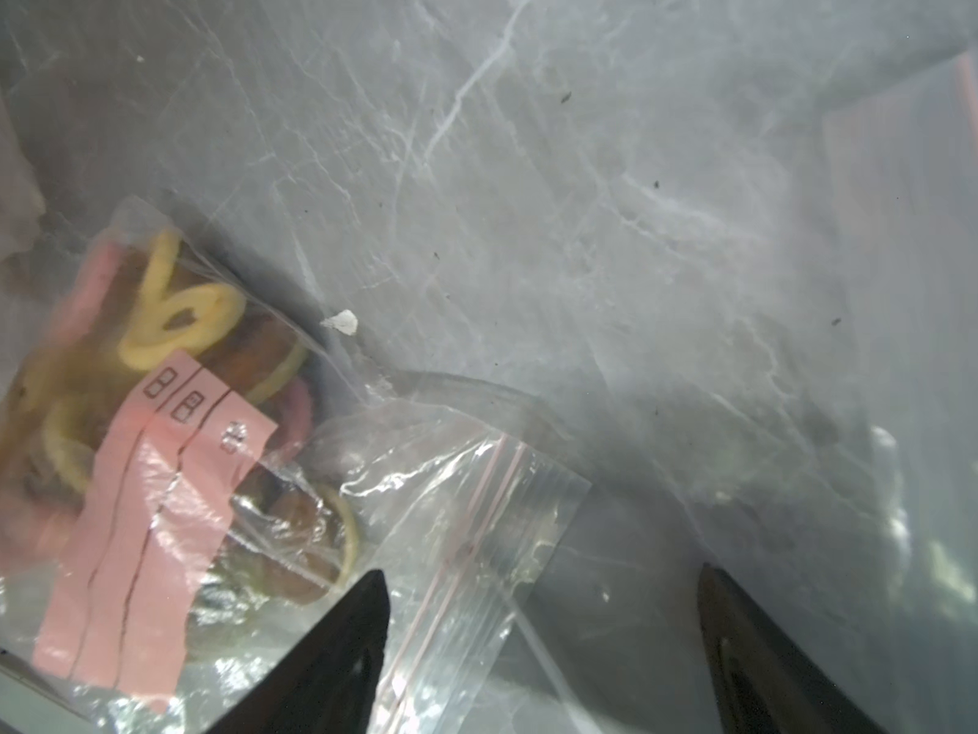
[INFO] the pink label at pixel (188, 434) maximum length: 8.4 cm
[INFO] width (the pink label at pixel (188, 434)): 3.5 cm
[INFO] the crumb-flecked ziploc bag camera depth: 9.6 cm
[INFO] the pink label at pixel (188, 434) distance from viewpoint: 9.6 cm
